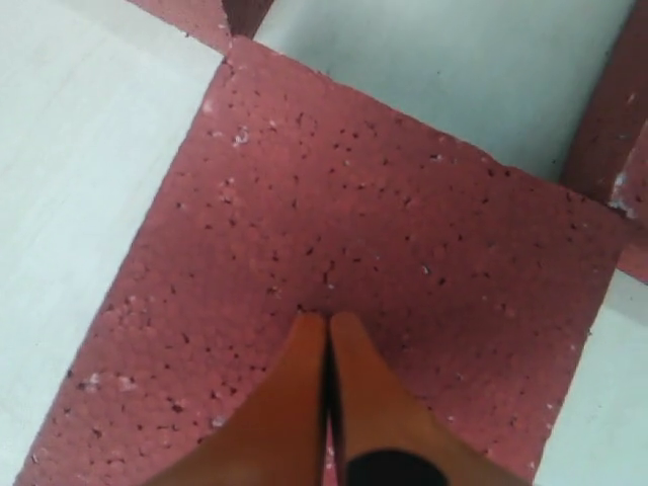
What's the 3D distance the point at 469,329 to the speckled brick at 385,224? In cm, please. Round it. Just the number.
3
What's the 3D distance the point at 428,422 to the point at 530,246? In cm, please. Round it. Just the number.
7
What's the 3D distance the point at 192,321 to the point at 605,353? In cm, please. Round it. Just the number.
15
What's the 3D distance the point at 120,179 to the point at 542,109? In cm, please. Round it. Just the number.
15
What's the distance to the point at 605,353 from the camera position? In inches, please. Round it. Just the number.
7
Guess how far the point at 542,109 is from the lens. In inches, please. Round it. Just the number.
7
